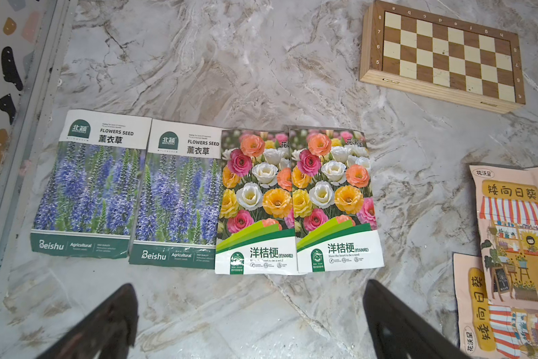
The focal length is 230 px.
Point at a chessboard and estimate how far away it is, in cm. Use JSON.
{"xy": [427, 54], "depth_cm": 34.2}
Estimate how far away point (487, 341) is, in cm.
28.1
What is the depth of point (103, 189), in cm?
28.2
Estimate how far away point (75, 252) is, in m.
0.262
